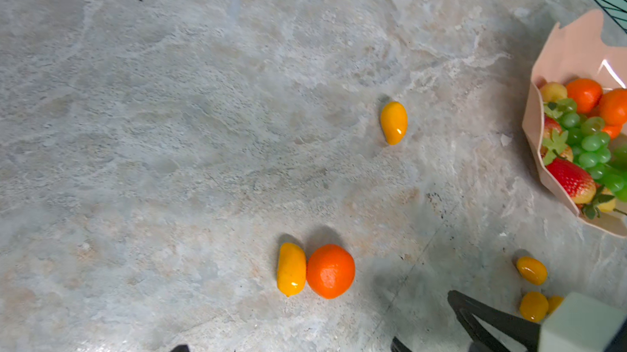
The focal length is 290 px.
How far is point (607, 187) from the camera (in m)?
0.342
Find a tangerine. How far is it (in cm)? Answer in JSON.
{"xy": [331, 265], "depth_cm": 23.4}
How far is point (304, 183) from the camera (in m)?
0.264
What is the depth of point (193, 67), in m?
0.238
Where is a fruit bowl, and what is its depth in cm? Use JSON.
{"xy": [576, 56], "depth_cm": 37.6}
